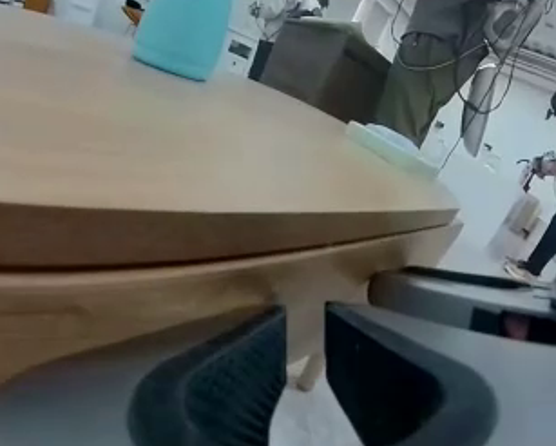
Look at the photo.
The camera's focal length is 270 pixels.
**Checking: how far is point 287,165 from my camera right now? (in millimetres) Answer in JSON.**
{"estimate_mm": 116}

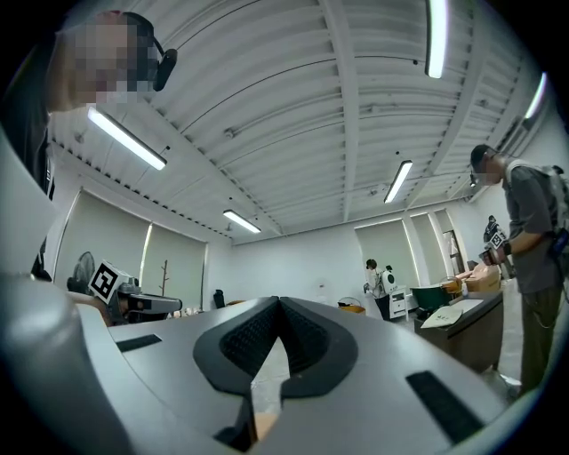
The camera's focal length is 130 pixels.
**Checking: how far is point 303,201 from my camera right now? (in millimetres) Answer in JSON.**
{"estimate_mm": 2831}

